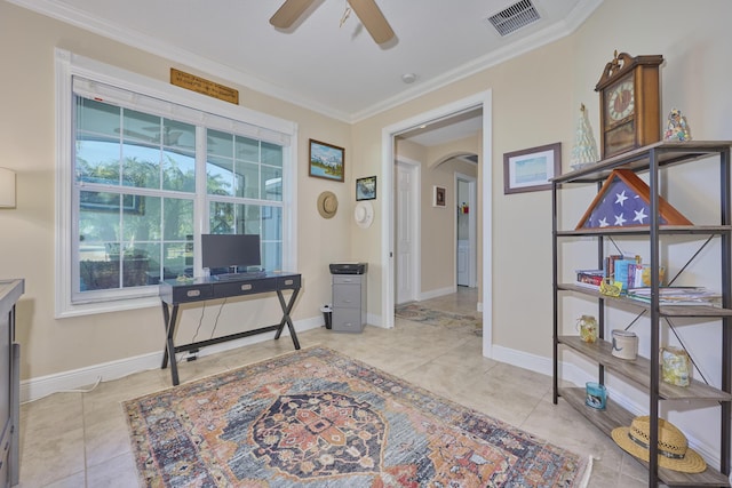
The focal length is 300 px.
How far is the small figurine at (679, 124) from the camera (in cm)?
133.6
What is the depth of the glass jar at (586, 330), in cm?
197.9
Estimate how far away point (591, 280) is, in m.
1.867
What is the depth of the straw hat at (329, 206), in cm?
389.8
